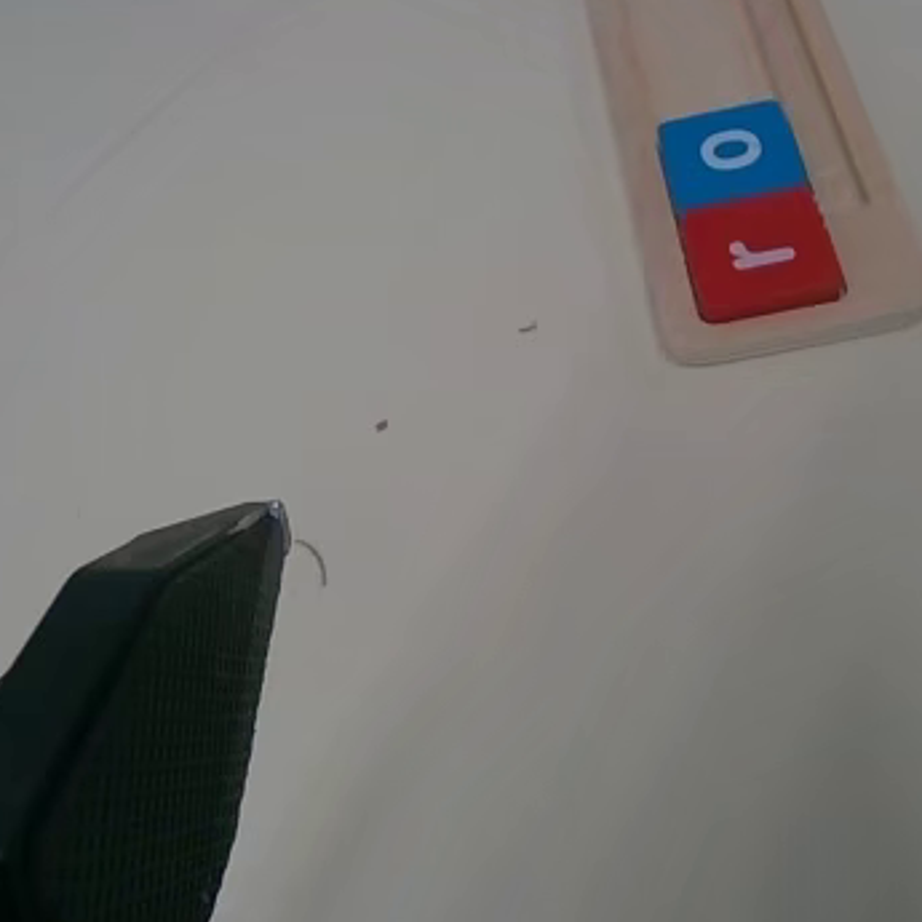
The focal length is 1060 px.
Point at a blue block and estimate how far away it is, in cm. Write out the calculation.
Pixel: (728, 153)
Endpoints: (666, 173), (795, 137)
Size in pixels = √((795 − 666)² + (173 − 137)²) = 134 px
Physical size ≈ 3.2 cm
Depth = focal length × physical size / size in pixels = 1060 × 3.2 / 134 = 25.3 cm
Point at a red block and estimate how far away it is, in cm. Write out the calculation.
Pixel: (757, 252)
Endpoints: (691, 271), (829, 241)
Size in pixels = √((829 − 691)² + (271 − 241)²) = 141 px
Physical size ≈ 3.2 cm
Depth = focal length × physical size / size in pixels = 1060 × 3.2 / 141 = 24.1 cm
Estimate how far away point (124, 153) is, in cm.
32.2
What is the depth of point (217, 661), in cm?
8.4
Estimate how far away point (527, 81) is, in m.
0.297
